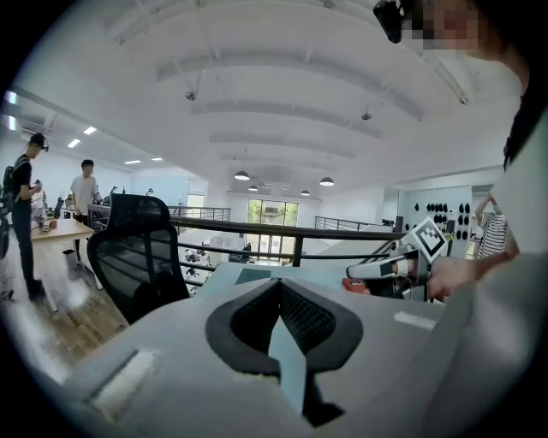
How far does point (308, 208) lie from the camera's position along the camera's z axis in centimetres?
745.7

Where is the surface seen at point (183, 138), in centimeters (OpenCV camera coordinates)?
(-260.4, -218.4, 286.9)

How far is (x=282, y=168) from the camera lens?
6.368 m

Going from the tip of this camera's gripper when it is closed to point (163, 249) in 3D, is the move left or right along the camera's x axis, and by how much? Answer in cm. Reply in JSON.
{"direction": "left", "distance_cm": 62.7}

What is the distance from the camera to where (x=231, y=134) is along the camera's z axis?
4099mm

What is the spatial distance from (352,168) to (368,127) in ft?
7.739

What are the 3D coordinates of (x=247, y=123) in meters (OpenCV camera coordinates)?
(-0.895, -2.850, 3.467)

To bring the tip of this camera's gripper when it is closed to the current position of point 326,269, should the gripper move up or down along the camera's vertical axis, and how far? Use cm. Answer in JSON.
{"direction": "down", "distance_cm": 35.0}

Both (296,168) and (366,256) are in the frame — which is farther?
(296,168)

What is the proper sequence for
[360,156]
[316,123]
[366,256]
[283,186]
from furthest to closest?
[283,186], [360,156], [316,123], [366,256]

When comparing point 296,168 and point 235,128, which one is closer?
point 235,128

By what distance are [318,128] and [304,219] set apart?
4930 millimetres

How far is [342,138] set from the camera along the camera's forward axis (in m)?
3.610

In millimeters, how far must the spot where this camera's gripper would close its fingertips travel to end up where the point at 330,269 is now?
924

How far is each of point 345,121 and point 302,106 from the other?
1.294 metres

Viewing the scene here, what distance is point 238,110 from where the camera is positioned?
2825 millimetres

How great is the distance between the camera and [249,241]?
7.711m

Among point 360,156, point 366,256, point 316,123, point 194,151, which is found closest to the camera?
point 366,256

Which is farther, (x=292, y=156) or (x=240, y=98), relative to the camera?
(x=292, y=156)

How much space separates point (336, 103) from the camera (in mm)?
2338

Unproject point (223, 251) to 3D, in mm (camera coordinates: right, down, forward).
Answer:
(-423, 293, 989)

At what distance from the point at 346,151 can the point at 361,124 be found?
1.558 metres

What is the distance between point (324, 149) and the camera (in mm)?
4367

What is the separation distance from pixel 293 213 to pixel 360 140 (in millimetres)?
4945

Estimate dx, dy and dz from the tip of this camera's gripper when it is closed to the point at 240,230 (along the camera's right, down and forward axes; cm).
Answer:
(-28.0, 6.4, 84.9)

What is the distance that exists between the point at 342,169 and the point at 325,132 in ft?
8.796

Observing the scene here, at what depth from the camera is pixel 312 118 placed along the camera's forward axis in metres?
2.923
